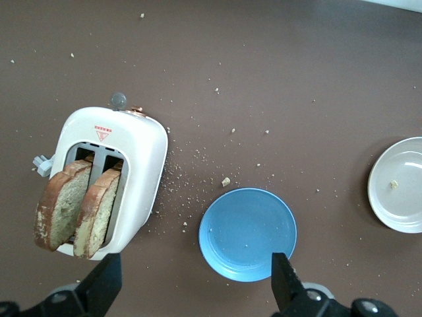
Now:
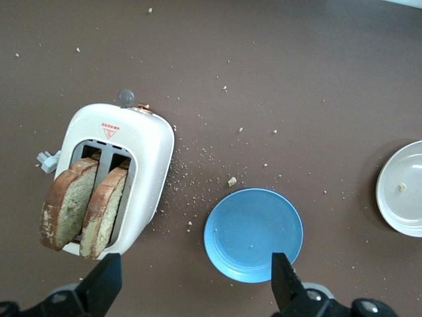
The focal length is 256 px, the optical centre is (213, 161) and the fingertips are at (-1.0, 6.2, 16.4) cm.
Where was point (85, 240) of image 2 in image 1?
[78, 240]
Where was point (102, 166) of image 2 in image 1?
[96, 167]
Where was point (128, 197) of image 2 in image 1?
[121, 198]
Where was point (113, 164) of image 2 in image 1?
[106, 166]
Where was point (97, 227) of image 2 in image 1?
[90, 227]
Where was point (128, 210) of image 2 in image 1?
[122, 210]
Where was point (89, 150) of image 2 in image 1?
[82, 152]
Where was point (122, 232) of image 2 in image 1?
[117, 233]
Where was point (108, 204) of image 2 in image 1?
[101, 204]
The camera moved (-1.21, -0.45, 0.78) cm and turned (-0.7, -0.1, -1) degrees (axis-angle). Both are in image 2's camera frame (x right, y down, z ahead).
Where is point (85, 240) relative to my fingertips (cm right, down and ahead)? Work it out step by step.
Same point in image 1: (78, 240)
Lens distortion: small
Without the rotation = (78, 240) rotated by (0.7, 0.1, 1) degrees = (78, 234)
Shift in x = 78 - 85 = -7 px, too small to triangulate
Depth by eye ≈ 28.5 cm
Right of the camera ≈ -14.4 cm
Down from the camera ≈ 8.9 cm
From the fingertips = (right, down, depth) - fingertips = (-14.4, 8.9, 28.5) - (-1.0, 6.2, 16.4) = (-13.4, 2.7, 12.1) cm
Between the fingers? no
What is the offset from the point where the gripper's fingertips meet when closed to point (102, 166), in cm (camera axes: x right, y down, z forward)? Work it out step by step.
Same point in image 1: (96, 167)
Lens distortion: small
Without the rotation = (96, 167) rotated by (0.7, 0.1, 1) degrees = (96, 162)
Shift in x = 96 - 102 = -6 px, too small to triangulate
Depth by eye ≈ 35.1 cm
Right of the camera = (x - centre x) × depth / focal length = (102 - 213) × 35.1 / 256 = -15.2 cm
Down from the camera = (y - centre y) × depth / focal length = (166 - 161) × 35.1 / 256 = 0.7 cm
From the fingertips = (right, down, depth) - fingertips = (-15.2, 0.7, 35.1) - (-1.0, 6.2, 16.4) = (-14.2, -5.5, 18.7) cm
Between the fingers? no
